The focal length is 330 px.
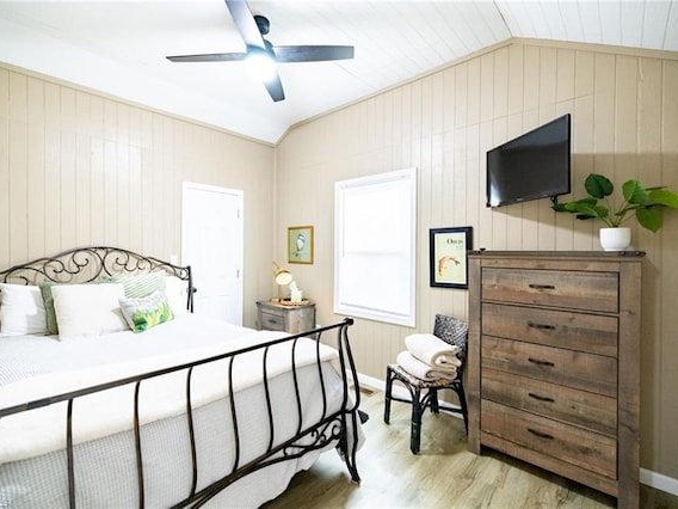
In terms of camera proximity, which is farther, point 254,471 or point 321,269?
point 321,269

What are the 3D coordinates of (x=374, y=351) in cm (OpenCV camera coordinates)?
(35, 97, 336)

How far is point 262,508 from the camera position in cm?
176

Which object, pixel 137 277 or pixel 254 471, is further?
pixel 137 277

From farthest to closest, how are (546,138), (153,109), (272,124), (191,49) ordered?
(272,124), (153,109), (191,49), (546,138)

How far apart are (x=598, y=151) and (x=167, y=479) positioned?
2889 millimetres

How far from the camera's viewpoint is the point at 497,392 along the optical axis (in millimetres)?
2131

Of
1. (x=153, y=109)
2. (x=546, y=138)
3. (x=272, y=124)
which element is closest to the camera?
(x=546, y=138)

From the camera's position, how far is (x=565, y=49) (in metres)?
2.26

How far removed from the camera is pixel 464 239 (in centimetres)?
272

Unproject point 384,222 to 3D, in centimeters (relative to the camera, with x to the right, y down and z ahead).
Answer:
(46, -32, 336)

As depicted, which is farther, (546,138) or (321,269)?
(321,269)

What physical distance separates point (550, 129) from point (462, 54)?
1.11 meters

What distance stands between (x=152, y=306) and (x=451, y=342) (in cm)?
233

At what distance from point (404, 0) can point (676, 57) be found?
1.58m

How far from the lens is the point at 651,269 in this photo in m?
1.97

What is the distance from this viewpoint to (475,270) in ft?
7.30

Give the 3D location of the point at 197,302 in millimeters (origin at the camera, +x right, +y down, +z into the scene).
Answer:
(-1555, 531, 3684)

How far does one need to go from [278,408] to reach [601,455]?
5.64ft

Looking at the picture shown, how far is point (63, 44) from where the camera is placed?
2.63 meters

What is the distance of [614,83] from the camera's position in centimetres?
209

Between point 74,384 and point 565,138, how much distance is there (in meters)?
2.76

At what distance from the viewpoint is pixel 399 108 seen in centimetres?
317
